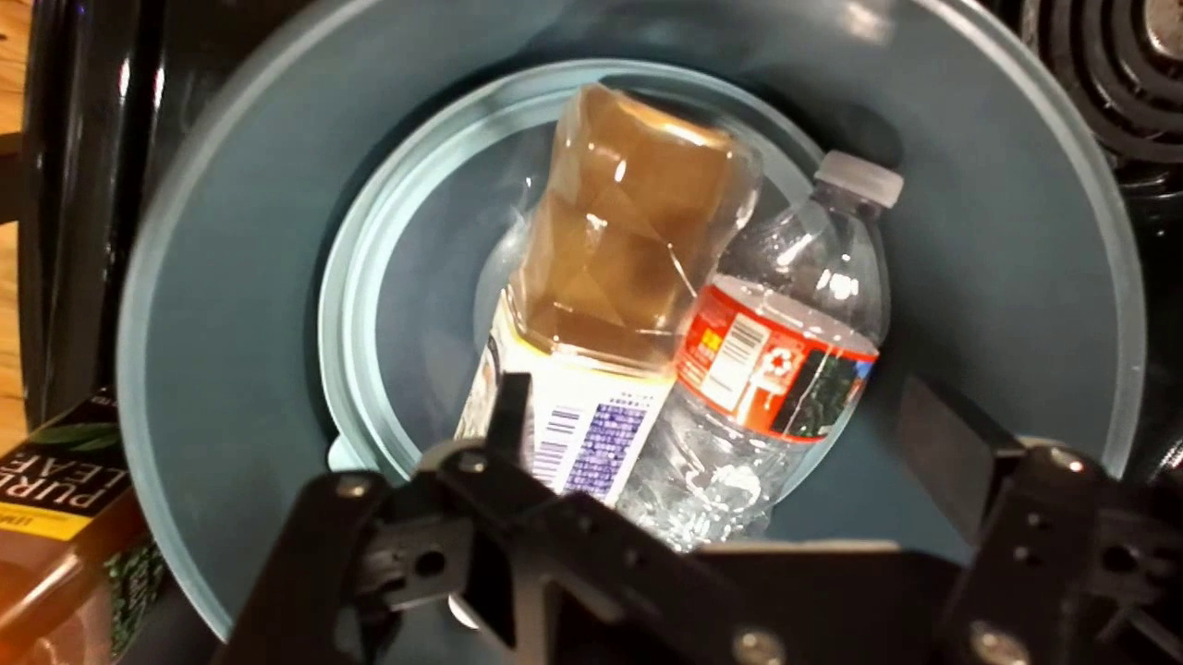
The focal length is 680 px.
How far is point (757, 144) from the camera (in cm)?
24.1
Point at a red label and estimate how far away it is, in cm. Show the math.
Pixel: (778, 380)
Edges: (745, 427), (787, 327)
Size in pixels = sqrt((787 - 745)**2 + (427 - 327)**2) = 108 px
True size ~ 3.7 cm
Distance = focal length * true size / size in pixels = 680 * 3.7 / 108 = 23.3 cm
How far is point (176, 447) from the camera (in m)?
0.207
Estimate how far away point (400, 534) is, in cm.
10.9
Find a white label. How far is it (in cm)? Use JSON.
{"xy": [593, 414], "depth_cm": 22.5}
